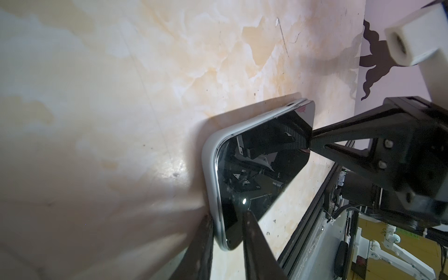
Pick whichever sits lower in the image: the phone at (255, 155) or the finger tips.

The finger tips

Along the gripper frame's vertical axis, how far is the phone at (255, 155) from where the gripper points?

Up by 29 mm

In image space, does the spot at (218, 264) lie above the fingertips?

No

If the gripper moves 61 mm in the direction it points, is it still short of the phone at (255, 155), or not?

No

